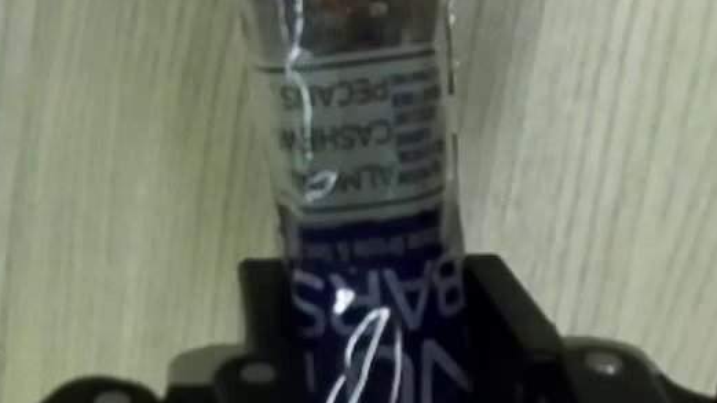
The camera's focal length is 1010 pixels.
How far from the camera would you say the surface at (392, 358) is (centimeters)? Answer in a sentence.
The surface at (392, 358) has a depth from the camera of 15.4 centimeters.
Measured from the camera, is the surface at (370, 61) farther than the surface at (687, 59)?
no
Estimate how far from the lens the surface at (675, 246) is. Use centimeters. Answer in a sentence.
The z-distance from the camera to the surface at (675, 246) is 23.6 centimeters.
Which one is farther, camera-wise: the surface at (406, 376) or the surface at (81, 90)? Answer in a sentence.
Looking at the surface at (406, 376) and the surface at (81, 90), the one further back is the surface at (81, 90).
please estimate depth for the surface at (11, 162)
Use centimeters. Answer in a sentence.
From the lens, the surface at (11, 162) is about 21.6 centimeters away.
